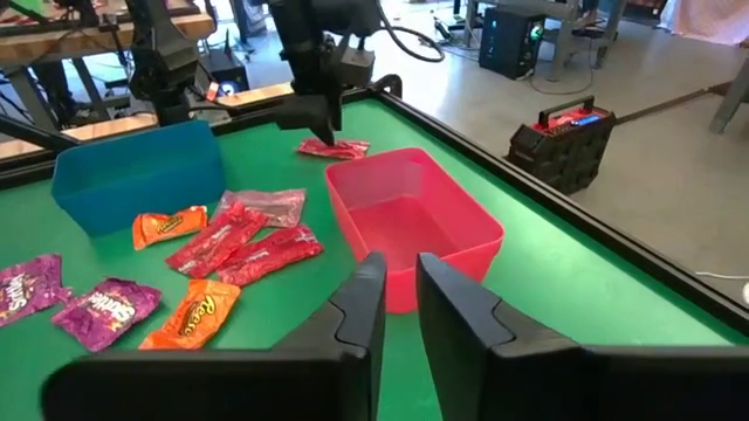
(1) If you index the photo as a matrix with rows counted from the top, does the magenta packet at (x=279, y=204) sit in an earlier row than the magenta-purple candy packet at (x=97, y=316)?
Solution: yes
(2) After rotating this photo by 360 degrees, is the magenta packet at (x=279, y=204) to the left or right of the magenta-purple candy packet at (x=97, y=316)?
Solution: right
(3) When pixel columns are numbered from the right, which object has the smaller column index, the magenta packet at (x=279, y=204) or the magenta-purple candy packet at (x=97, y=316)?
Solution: the magenta packet
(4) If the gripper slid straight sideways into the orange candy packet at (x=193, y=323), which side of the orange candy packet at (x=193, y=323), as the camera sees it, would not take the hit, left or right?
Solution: left
